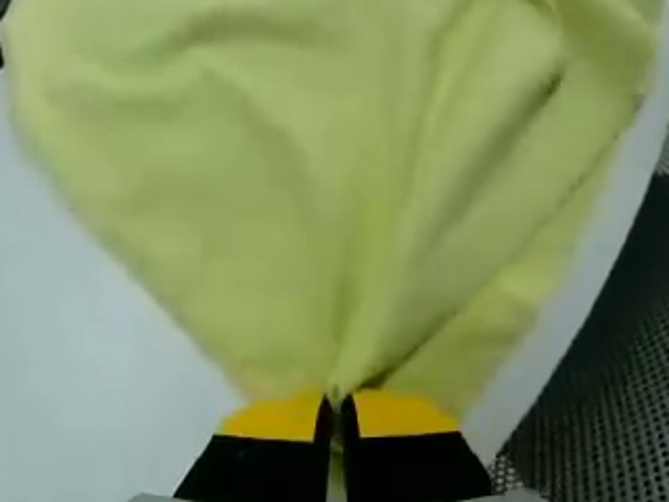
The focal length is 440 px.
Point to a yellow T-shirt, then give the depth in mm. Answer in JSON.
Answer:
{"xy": [283, 70], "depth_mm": 154}

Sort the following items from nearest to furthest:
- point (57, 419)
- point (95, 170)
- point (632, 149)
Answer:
1. point (57, 419)
2. point (95, 170)
3. point (632, 149)

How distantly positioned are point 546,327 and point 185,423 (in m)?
0.122

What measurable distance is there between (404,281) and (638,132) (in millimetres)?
138

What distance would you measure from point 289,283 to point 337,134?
0.054 meters

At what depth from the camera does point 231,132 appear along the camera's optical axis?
0.482 feet

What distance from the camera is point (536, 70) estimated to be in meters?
0.152

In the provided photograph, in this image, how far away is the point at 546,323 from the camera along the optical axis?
0.140m

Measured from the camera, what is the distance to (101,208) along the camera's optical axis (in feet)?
0.452

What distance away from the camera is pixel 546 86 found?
15.6 cm

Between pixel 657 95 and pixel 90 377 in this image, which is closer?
pixel 90 377

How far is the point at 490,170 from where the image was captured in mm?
147

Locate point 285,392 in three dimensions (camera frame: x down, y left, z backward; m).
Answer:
(0.042, 0.014, -0.127)

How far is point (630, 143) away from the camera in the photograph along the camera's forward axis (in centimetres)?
16.2

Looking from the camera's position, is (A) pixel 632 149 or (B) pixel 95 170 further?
(A) pixel 632 149

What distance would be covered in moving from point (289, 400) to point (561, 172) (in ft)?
0.411

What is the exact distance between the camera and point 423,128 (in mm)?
150

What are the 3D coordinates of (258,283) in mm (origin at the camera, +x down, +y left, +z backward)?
(10, 23, -135)
